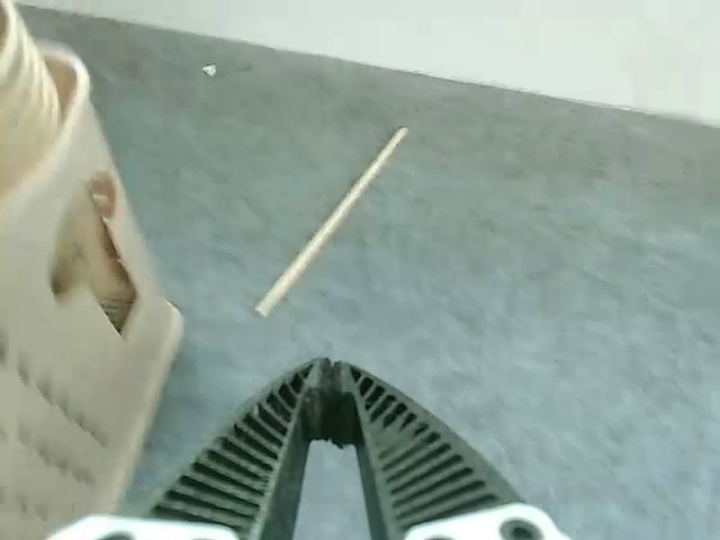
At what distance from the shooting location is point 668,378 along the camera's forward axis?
29.9 cm

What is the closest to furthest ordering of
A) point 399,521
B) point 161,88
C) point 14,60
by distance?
point 399,521, point 14,60, point 161,88

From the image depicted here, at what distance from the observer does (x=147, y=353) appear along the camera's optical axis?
246 mm

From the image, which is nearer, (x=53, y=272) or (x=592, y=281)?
(x=53, y=272)

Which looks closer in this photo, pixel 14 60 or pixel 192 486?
pixel 192 486

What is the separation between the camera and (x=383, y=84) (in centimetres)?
41.4

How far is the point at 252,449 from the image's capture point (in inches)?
3.67

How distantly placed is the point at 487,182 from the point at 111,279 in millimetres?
259

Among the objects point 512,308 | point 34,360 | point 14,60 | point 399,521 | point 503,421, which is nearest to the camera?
point 399,521

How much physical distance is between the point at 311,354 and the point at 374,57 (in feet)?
0.91

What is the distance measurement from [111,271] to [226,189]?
14.2 cm

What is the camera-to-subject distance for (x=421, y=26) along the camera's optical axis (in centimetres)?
41.5

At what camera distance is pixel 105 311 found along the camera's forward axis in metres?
0.20

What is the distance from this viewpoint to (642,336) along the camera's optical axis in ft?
1.02

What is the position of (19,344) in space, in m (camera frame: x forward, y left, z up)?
(0.150, 0.104, -0.022)

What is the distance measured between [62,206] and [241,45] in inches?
12.19

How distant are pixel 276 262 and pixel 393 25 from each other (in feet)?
0.78

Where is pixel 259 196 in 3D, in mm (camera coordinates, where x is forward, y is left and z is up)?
(336, 75, 49)

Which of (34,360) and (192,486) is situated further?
(34,360)

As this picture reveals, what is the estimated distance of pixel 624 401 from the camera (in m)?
0.29

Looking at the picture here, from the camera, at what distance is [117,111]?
359 mm

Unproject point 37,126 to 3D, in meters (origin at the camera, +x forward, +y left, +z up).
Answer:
(0.136, 0.090, 0.039)

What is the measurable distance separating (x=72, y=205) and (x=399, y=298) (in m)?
0.18
